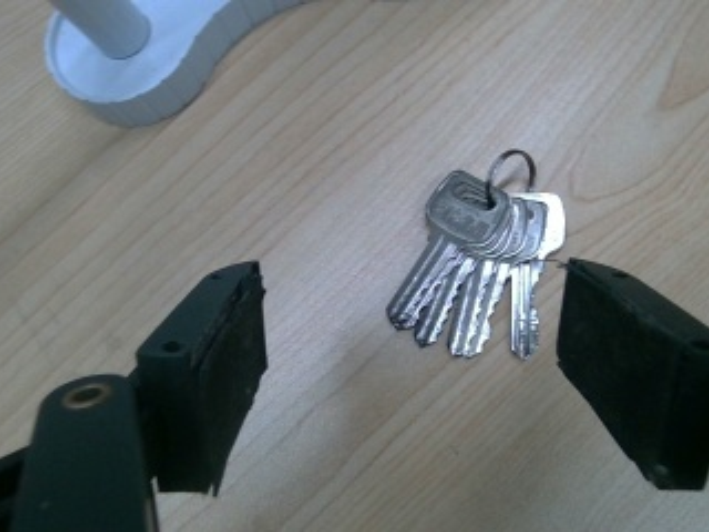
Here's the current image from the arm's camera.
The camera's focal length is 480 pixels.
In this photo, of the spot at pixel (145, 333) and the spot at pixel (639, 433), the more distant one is the spot at pixel (145, 333).
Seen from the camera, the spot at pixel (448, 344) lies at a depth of fourteen centimetres.
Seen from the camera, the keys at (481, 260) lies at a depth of fifteen centimetres.
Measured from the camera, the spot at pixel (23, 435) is sixteen centimetres away.
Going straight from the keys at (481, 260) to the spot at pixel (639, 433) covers eight centimetres.
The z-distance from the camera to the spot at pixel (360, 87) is seventeen centimetres.
